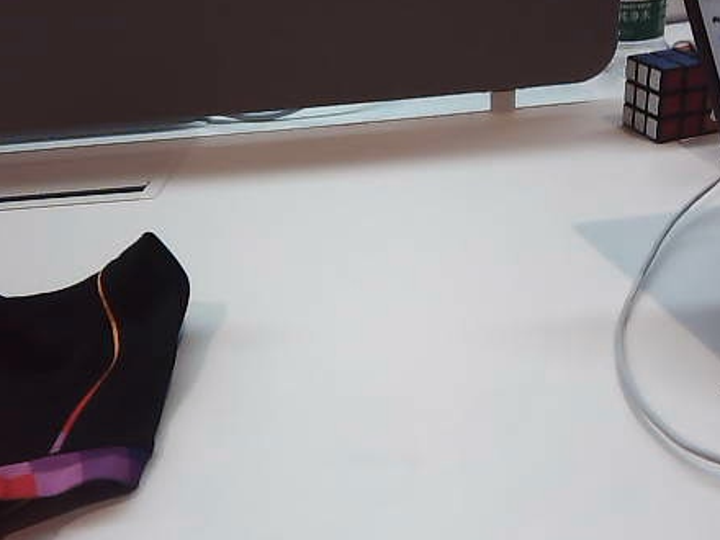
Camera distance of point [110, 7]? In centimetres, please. Point [110, 7] sits about 68.0 centimetres away.
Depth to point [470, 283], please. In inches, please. Somewhere near 17.6 inches.
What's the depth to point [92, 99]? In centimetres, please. Maybe 72.6 centimetres.
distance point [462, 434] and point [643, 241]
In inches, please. About 8.5 inches.
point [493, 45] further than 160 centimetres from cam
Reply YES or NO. NO.
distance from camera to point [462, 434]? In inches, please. About 12.9 inches from the camera.
